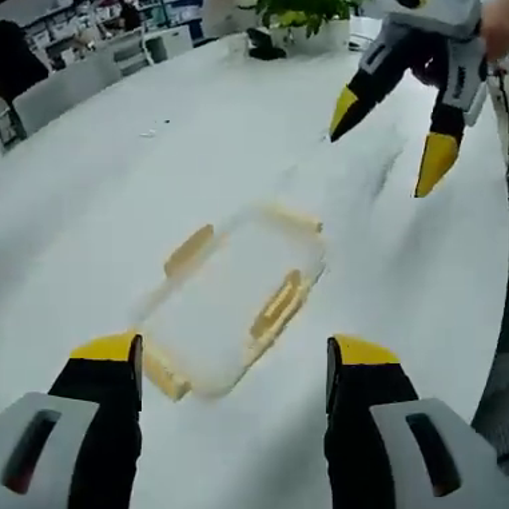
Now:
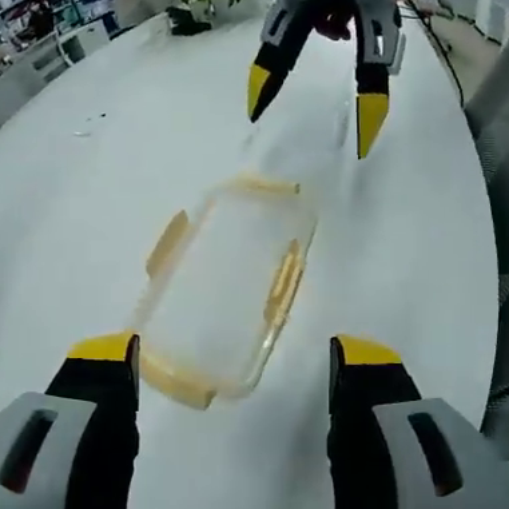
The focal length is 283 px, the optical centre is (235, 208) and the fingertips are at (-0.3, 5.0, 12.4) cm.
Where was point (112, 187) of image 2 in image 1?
[159, 189]
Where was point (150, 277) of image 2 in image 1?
[167, 276]
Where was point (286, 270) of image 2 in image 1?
[283, 297]
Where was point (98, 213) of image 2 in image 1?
[139, 210]
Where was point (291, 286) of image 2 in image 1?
[286, 313]
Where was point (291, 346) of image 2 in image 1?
[272, 365]
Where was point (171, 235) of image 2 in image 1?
[193, 244]
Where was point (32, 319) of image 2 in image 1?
[54, 293]
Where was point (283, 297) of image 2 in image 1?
[275, 321]
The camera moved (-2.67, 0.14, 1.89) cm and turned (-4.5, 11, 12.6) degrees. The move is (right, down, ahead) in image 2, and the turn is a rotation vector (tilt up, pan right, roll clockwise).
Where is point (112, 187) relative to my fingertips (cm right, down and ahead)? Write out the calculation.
Match in image 1: (159, 189)
Lens distortion: too large to triangulate
Depth ≈ 31.9 cm
Right of the camera ≈ -14.8 cm
Down from the camera ≈ -2.6 cm
Offset = (right, down, depth) − fingertips = (-14.8, -2.6, 31.9) − (-0.3, 5.0, 12.4) = (-14.5, -7.6, 19.5) cm
Between the fingers? no
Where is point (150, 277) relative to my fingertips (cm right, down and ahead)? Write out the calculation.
Match in image 1: (167, 276)
Lens distortion: small
Without the rotation = (167, 276) rotated by (4.5, -11, -12.6) degrees = (124, 276)
Shift in x = 124 − 150 = -26 px
Pixels from centre = 124 − 235 = -111 px
Depth = (focal length × move right − pixels from centre × move ahead) ÷ shift = (283 × (-2.67) − (-111) × 1.89) ÷ (-26) = (-755.61 − (-209.79)) ÷ (-26) = -545.82 ÷ (-26) = 21.0 cm
Right of the camera ≈ -6.7 cm
Down from the camera ≈ 5.3 cm
Offset = (right, down, depth) − fingertips = (-6.7, 5.3, 21.0) − (-0.3, 5.0, 12.4) = (-6.4, 0.3, 8.6) cm
Between the fingers? no
